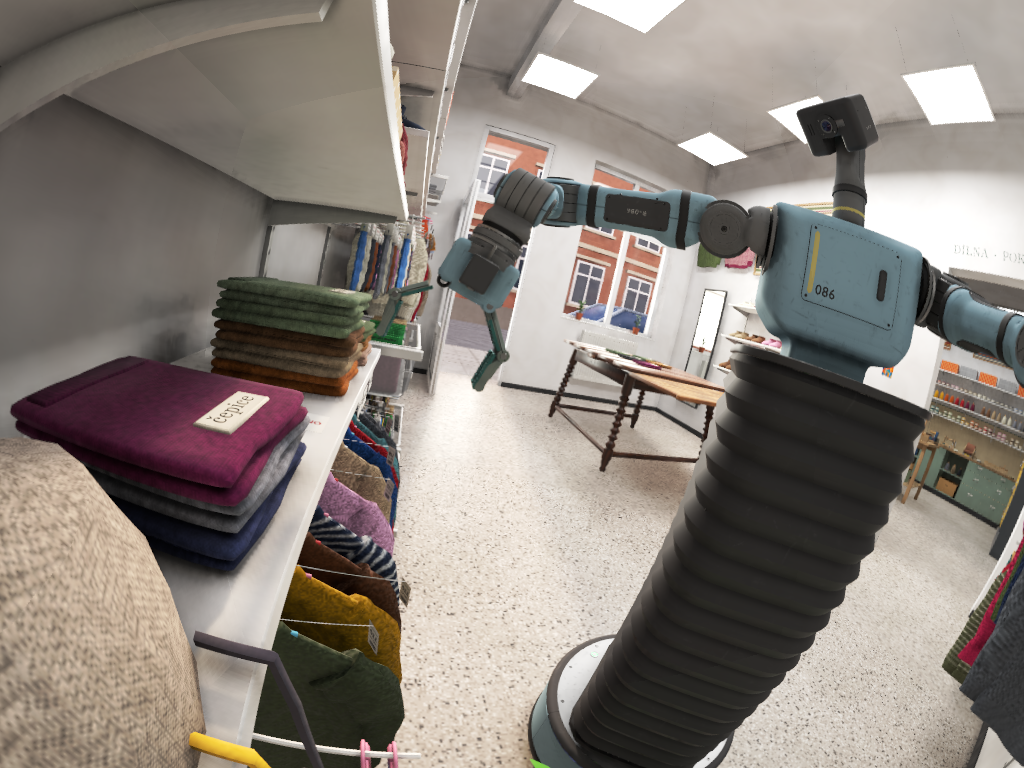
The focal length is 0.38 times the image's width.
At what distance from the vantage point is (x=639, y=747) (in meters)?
0.485

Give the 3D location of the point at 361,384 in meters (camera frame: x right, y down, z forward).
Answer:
(-0.232, 0.001, 0.572)

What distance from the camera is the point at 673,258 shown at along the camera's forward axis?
4748 mm

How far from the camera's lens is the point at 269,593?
0.533ft

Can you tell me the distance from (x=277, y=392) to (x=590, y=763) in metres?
0.853

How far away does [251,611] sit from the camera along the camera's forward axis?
14.5cm

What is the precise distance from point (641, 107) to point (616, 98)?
324 millimetres

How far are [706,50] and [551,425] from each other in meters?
3.833

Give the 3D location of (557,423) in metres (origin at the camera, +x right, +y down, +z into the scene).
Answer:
(0.431, 0.374, 3.674)

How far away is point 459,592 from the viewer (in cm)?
127.5

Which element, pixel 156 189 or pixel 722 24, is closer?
pixel 156 189

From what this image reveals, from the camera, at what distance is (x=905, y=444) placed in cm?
30.3

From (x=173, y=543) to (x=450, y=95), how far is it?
1.704 metres

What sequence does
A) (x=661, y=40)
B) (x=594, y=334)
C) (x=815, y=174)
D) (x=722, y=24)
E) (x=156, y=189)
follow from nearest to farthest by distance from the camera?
(x=156, y=189)
(x=722, y=24)
(x=661, y=40)
(x=815, y=174)
(x=594, y=334)

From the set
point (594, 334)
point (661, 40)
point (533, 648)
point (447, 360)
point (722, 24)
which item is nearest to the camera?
point (533, 648)

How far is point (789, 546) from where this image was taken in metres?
0.384

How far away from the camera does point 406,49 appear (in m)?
0.550

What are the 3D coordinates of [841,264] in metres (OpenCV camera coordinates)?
(0.469, -0.170, 0.399)

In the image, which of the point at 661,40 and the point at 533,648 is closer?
the point at 533,648

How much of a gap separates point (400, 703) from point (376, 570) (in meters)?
0.200

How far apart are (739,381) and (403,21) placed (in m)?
0.795

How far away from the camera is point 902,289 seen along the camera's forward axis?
1.144 ft
